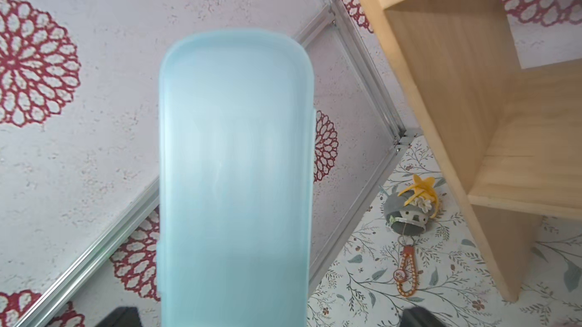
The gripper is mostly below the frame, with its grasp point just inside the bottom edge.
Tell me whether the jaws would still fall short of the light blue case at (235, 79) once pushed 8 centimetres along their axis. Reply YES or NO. NO.
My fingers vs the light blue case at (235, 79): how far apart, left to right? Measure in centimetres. Left 1.6 centimetres.
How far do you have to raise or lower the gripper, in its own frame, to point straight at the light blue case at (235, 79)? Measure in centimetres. Up 6.4 centimetres.
